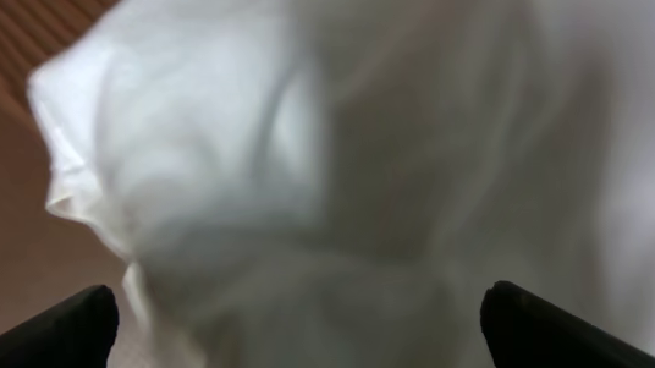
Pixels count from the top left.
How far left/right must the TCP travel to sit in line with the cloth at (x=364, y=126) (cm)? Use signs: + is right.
3.0
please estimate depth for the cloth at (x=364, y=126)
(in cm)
18.4
